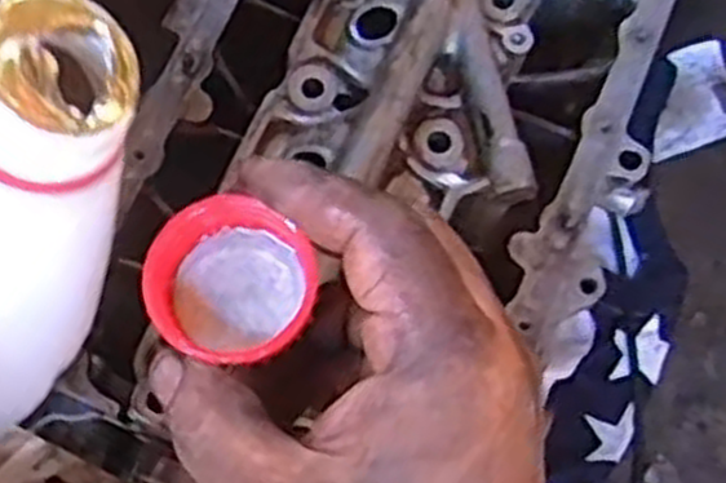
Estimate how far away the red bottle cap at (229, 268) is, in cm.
27.7
